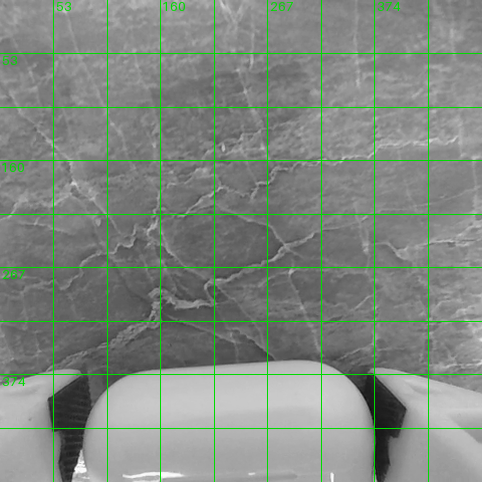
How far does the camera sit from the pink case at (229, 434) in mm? 73 mm
